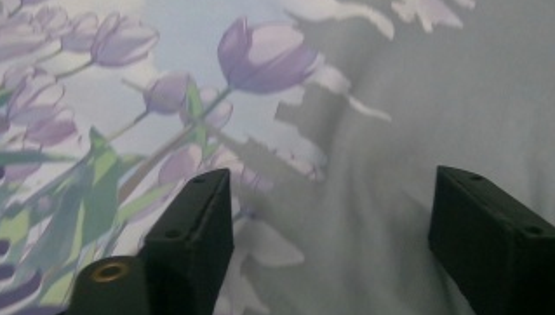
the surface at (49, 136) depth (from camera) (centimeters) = 12.4
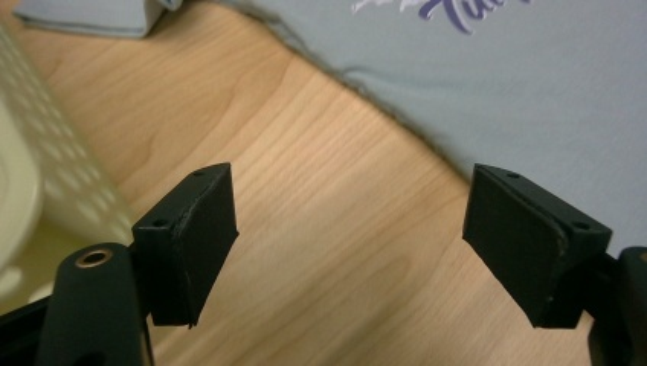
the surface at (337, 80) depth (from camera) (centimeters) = 18.2
